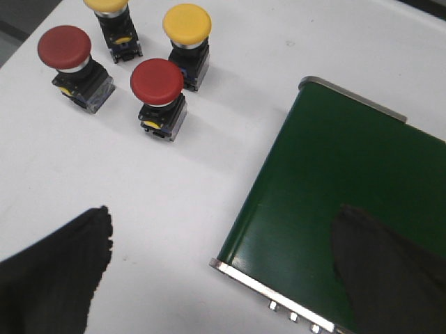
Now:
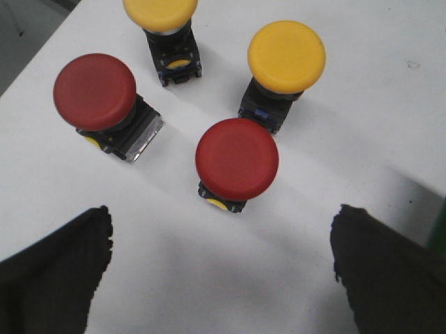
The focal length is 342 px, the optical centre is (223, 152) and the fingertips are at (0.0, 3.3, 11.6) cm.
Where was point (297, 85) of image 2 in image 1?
[195, 39]
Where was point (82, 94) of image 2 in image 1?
[56, 46]
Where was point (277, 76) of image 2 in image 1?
[181, 34]
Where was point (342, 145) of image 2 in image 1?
[244, 95]
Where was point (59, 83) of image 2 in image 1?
[41, 40]
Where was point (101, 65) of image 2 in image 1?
[68, 31]
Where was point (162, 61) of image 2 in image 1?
[110, 38]
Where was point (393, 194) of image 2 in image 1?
[279, 125]
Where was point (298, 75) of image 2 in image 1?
[194, 32]
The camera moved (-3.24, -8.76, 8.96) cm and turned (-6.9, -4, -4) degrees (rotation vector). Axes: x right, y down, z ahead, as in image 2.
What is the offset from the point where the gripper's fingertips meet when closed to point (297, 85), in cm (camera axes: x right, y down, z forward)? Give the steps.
In image 1: (195, 39)
Lens distortion: small
Corrected for the turn = (195, 39) rotated by (6.9, 4, 4) degrees = (228, -9)
Disparity in y = -9 − 85 = -94 px
Pixels from centre = -9 − 152 = -161 px
Depth = (focal length × move down − pixels from centre × move ahead) / disparity = (342 × (-8.76) − (-161) × 8.96) / (-94) = (-2995.92 − (-1442.56)) / (-94) = -1553.36 / (-94) = 16.5 cm
Right of the camera = (x − centre x) × depth / focal length = (297 − 223) × 16.5 / 342 = 3.6 cm
Down from the camera = (y − centre y) × depth / focal length = (85 − 152) × 16.5 / 342 = -3.2 cm
Offset = (right, down, depth) − fingertips = (3.6, -3.2, 16.5) − (0.0, 3.3, 11.6) = (3.6, -6.5, 4.9) cm
Would closing now pinch that exact spot? no
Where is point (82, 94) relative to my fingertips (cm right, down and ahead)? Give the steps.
In image 1: (56, 46)
Lens distortion: small
Corrected for the turn = (56, 46) rotated by (6.9, 4, 4) degrees = (87, -8)
Disparity in y = -8 − 94 = -102 px
Pixels from centre = -8 − 152 = -160 px
Depth = (focal length × move down − pixels from centre × move ahead) / disparity = (342 × (-8.76) − (-160) × 8.96) / (-102) = (-2995.92 − (-1433.6)) / (-102) = -1562.32 / (-102) = 15.3 cm
Right of the camera = (x − centre x) × depth / focal length = (82 − 223) × 15.3 / 342 = -6.3 cm
Down from the camera = (y − centre y) × depth / focal length = (94 − 152) × 15.3 / 342 = -2.6 cm
Offset = (right, down, depth) − fingertips = (-6.3, -2.6, 15.3) − (0.0, 3.3, 11.6) = (-6.3, -5.9, 3.7) cm
Would closing now pinch that exact spot? no
